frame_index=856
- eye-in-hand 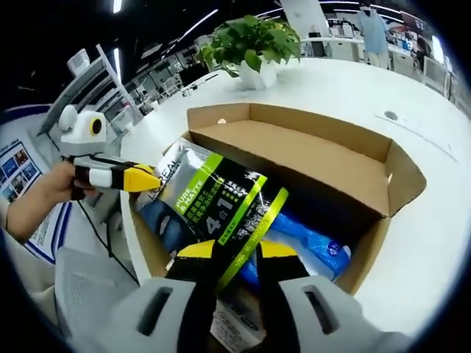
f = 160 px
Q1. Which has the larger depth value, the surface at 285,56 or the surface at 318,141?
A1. The surface at 285,56.

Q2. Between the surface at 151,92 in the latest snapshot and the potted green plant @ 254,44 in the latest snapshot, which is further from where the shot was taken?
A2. The surface at 151,92 in the latest snapshot.

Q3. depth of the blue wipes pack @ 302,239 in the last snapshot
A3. Approx. 12.7cm.

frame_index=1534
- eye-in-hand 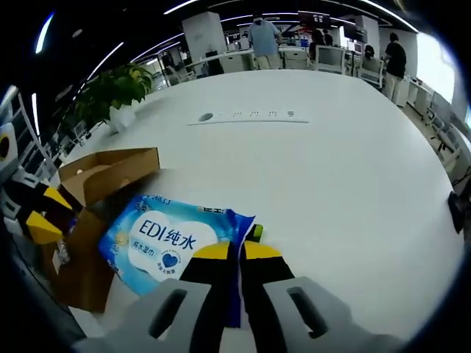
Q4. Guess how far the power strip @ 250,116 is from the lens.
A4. Approx. 34.0cm.

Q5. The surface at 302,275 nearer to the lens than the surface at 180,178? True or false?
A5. True.

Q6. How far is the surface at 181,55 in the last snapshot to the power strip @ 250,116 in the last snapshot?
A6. Approx. 599.9cm.

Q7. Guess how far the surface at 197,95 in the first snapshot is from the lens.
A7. Approx. 80.5cm.

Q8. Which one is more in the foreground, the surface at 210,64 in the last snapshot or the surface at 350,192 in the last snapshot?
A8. The surface at 350,192 in the last snapshot.

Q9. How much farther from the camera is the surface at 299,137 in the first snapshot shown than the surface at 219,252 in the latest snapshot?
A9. 13.4cm.

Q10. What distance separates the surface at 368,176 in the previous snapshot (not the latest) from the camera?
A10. Approx. 11.4cm.

